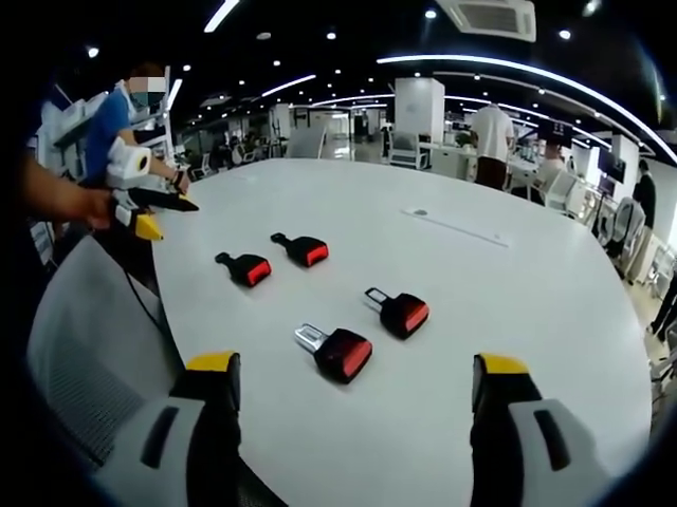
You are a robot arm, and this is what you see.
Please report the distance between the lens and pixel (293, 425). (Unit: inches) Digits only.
7
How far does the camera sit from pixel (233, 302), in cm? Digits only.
31
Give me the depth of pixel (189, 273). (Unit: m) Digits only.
0.37
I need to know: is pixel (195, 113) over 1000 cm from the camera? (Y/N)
N
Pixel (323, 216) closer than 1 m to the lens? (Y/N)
Y
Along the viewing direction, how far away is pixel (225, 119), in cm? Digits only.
499
